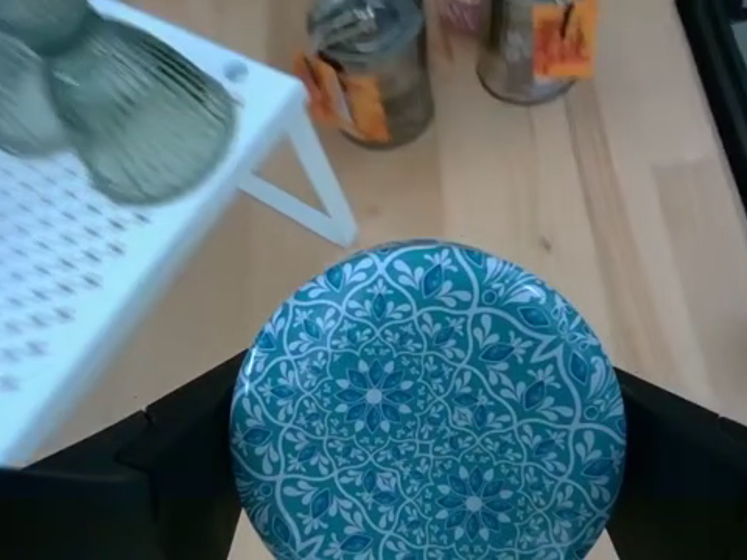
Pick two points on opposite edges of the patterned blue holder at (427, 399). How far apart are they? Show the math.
Actual size ≈ 5.8 cm
Edges: (232, 399), (621, 399)
Size in the image = 621 - 232 = 389 px
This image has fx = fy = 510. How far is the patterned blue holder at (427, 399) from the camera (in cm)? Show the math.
Distance from the camera = focal length · actual size / size in the image = 510 · 5.8 / 389 = 7.6 cm
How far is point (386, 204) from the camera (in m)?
0.368
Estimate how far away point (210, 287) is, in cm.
36.9
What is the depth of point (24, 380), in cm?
19.1
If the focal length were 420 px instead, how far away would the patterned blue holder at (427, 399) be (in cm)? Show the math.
Distance from the camera = focal length · actual size / size in the image = 420 · 5.8 / 389 = 6.3 cm
